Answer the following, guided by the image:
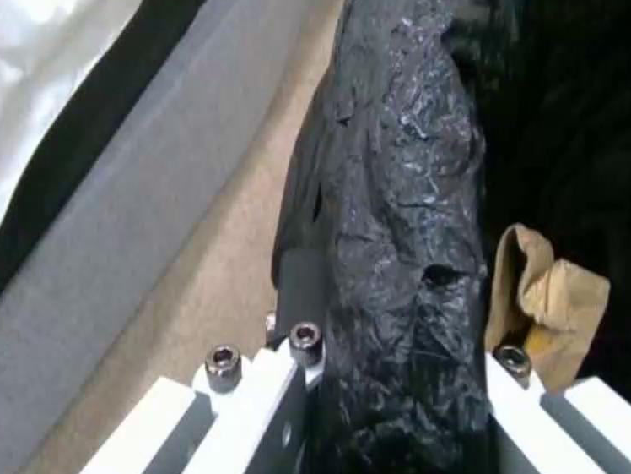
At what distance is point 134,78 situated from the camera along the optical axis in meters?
0.45

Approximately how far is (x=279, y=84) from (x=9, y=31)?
19.13 inches

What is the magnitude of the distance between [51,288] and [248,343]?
0.23m

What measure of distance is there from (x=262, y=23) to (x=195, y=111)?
0.559 ft

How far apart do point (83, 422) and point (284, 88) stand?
1.609ft

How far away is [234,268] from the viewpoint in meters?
0.58

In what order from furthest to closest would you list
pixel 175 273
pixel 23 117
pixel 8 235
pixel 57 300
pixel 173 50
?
pixel 175 273, pixel 173 50, pixel 57 300, pixel 8 235, pixel 23 117

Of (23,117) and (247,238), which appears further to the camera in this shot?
(247,238)

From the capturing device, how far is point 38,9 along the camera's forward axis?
0.919 ft

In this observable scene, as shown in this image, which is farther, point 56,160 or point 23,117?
point 56,160

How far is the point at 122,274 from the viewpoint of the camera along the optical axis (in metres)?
0.51

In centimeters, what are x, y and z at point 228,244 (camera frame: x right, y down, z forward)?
(-12.7, 0.8, 59.8)

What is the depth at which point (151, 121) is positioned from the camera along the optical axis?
1.554 feet

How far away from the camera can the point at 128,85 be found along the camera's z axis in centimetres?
44.9

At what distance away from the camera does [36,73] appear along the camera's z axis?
0.989 feet

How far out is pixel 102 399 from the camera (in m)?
0.51

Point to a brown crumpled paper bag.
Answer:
(545,308)

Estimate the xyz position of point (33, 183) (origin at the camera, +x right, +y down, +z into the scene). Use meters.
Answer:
(-0.257, -0.036, 0.366)
